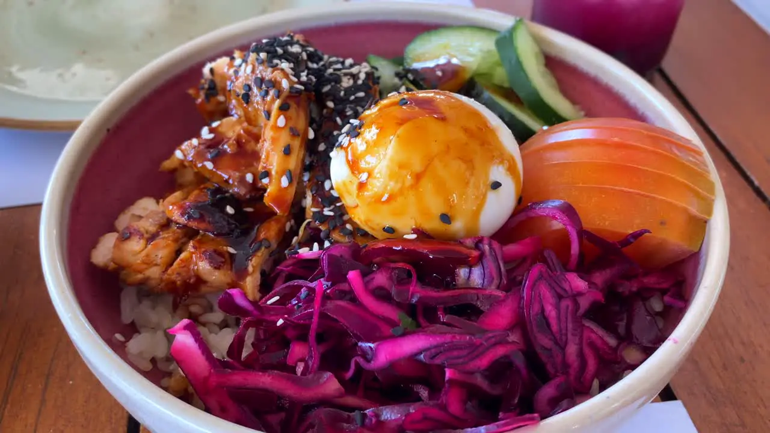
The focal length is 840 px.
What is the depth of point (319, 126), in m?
0.25
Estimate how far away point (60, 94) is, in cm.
30.9
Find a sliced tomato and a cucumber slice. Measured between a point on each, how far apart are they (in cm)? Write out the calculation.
Sliced tomato: pixel (619, 180), depth ≈ 22.3 cm
Cucumber slice: pixel (458, 52), depth ≈ 27.9 cm
Gap in the image plane ≈ 5.9 cm
Depth gap = 27.9 − 22.3 = 5.6 cm
Total distance = √(gap in the image plane² + depth gap²) = √(5.9² + 5.6²) = 8.1 cm
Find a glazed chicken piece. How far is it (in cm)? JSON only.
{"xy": [254, 123], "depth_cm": 25.1}
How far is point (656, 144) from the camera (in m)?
0.23
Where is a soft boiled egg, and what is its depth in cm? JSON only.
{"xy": [428, 167], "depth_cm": 21.4}
